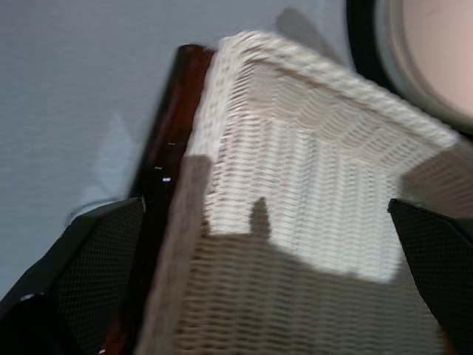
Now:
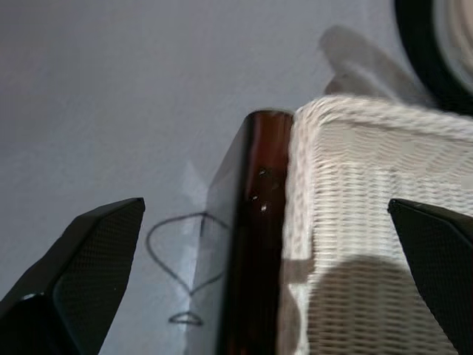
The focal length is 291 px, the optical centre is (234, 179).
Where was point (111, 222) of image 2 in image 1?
on the gripper
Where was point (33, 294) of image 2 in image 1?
on the gripper
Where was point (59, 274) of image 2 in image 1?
on the gripper
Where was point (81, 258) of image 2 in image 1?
on the gripper
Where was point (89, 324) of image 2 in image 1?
on the gripper
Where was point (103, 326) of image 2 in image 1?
on the gripper
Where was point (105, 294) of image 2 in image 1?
on the gripper
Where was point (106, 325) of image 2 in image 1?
on the gripper
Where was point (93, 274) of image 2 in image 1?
on the gripper
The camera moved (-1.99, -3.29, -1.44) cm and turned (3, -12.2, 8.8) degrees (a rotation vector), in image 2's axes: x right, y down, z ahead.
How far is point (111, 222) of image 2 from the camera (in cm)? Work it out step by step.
Match in image 1: it moves with the camera, so can't triangulate
Depth by eye: about 8.5 cm
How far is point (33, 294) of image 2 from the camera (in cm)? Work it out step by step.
Match in image 1: it moves with the camera, so can't triangulate
Depth by eye: about 5.7 cm
